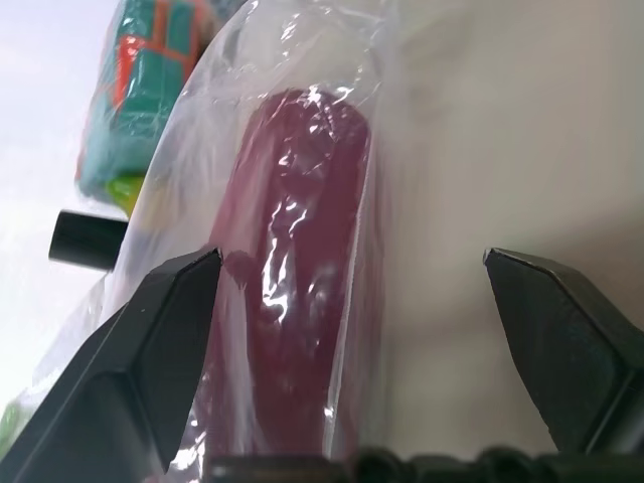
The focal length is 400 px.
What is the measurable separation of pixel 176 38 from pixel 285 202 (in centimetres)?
33.4

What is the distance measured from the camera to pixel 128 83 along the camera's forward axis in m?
0.312

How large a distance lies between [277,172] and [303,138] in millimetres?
12

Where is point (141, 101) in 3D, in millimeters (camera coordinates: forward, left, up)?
(313, 142, 112)

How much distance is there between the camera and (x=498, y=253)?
97 millimetres

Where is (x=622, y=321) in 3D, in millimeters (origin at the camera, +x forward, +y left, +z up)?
(66, -51, -14)

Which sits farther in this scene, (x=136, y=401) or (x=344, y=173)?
(x=344, y=173)

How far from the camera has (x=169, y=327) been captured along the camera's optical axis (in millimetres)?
69

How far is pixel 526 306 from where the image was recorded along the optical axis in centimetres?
8.4

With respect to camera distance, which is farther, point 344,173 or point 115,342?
point 344,173

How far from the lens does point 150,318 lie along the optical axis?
0.213 feet

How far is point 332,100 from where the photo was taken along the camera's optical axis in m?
0.105

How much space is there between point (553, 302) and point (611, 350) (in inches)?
0.60

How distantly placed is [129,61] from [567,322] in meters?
0.364

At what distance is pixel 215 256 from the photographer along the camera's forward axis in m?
0.089

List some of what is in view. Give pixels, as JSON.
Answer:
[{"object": "bagged cap", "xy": [293, 262]}]

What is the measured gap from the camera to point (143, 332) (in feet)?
0.205
